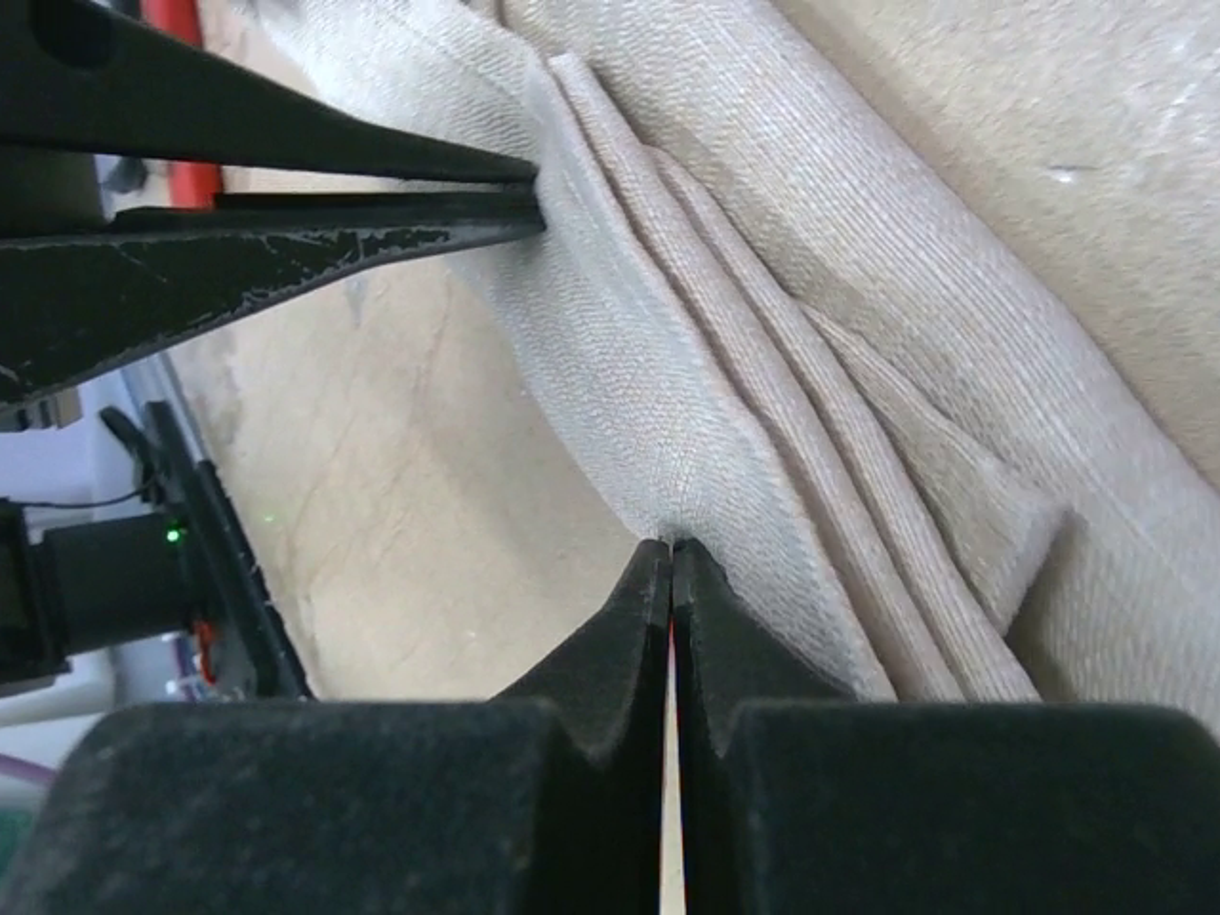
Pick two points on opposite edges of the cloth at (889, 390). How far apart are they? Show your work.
True size: about 6.1 cm
Endpoints: (719, 556), (1020, 264)
Apparent size = sqrt((1020 - 719)^2 + (556 - 264)^2) = 419 px
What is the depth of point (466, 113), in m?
0.164
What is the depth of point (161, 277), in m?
0.107
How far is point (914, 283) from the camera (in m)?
0.113
